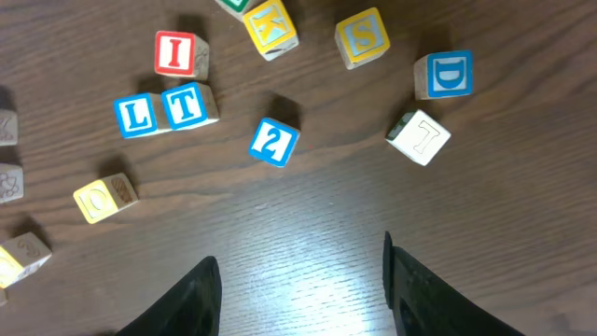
**Question:** To crop the yellow-faced cube at (106,196) out of the photo while keeping the picture cube at (270,27), which edge should you trim from: top or bottom?
**Answer:** Bottom

**Question:** Is this statement false or true: the yellow-faced cube at (106,196) is not to the left of the picture cube at (270,27)?
**Answer:** False

**Question:** If the arm slides the picture cube at (270,27) to the left in the image, does that move it toward or away from the yellow-faced cube at (106,196)?
**Answer:** Toward

**Question:** If the photo were flipped upside down, which of the yellow-faced cube at (106,196) or the picture cube at (270,27) would end up nearer the top edge?
**Answer:** The yellow-faced cube

